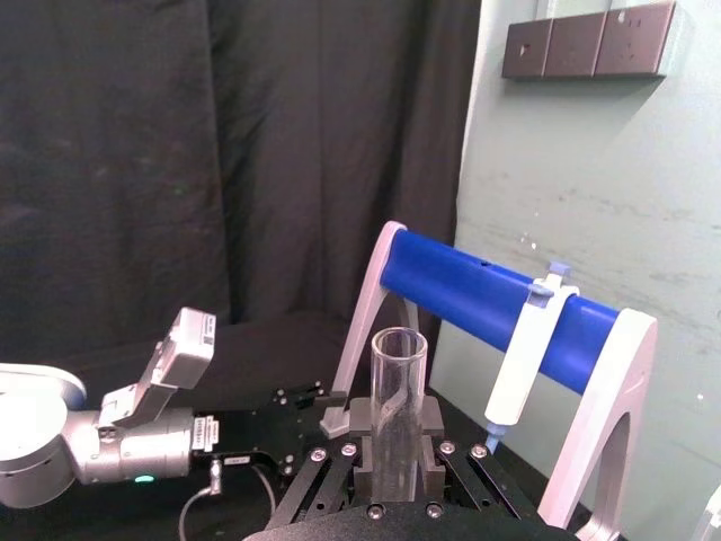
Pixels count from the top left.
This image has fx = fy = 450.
Work out how far point x=668, y=59 is from the camera's viewpoint.
60.1 cm

Find the depth of point x=420, y=296.
48.4 cm

At what distance from the camera does point x=61, y=476 appear?
35.1 cm

How far from point x=420, y=296 is point x=61, y=476?
35.9 cm

